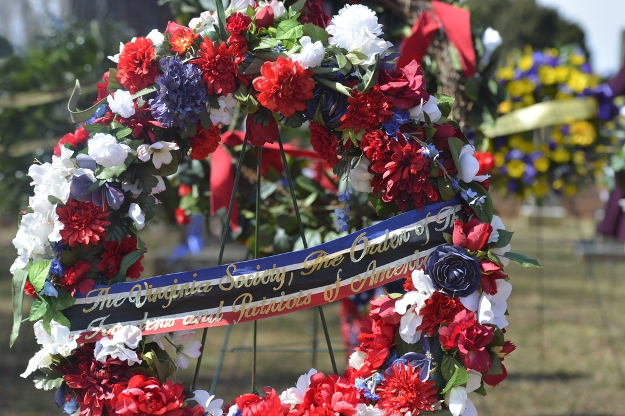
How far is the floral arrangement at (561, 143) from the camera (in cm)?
408.4
